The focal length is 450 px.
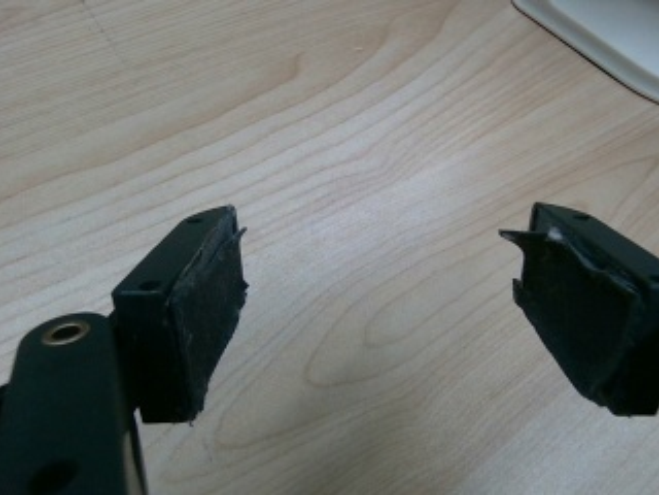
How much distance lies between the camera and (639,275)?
0.07m

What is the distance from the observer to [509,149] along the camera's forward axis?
0.18 m

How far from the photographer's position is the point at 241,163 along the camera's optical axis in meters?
0.17

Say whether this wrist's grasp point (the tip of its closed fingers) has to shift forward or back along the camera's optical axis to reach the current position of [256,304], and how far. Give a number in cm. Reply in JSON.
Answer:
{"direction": "forward", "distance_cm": 4.0}

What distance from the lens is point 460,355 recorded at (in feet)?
0.46

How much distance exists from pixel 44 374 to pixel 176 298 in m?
0.02

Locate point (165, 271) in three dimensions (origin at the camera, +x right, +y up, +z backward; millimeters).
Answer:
(-28, -4, -78)

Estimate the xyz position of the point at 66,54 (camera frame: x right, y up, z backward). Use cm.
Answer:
(-11.5, 8.5, -20.2)

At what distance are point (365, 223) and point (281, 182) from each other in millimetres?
36

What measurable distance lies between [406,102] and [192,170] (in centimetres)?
9.6

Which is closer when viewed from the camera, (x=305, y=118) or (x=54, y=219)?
(x=54, y=219)

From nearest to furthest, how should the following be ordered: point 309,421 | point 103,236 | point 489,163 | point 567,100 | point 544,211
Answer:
1. point 544,211
2. point 309,421
3. point 103,236
4. point 489,163
5. point 567,100

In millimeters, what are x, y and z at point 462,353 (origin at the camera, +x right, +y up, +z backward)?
(43, -34, -140)

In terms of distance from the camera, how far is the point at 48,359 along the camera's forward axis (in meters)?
0.07

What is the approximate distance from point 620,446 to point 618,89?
0.542 feet

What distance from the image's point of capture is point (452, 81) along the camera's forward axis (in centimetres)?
20.4

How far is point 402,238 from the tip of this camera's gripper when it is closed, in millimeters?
56

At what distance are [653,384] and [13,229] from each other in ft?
0.61

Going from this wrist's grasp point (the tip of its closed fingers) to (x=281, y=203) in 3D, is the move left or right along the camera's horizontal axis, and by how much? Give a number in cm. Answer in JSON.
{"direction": "left", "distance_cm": 2.8}

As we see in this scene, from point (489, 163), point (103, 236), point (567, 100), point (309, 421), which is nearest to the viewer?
point (309, 421)

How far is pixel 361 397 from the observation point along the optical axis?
0.437 feet

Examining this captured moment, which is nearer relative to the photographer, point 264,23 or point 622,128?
point 622,128

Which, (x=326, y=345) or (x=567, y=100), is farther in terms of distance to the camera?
(x=567, y=100)

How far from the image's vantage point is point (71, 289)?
0.15m

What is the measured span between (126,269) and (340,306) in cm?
7.2

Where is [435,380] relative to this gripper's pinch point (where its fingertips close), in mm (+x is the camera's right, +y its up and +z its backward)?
(22, -46, -29)

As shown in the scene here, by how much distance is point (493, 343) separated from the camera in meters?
0.14
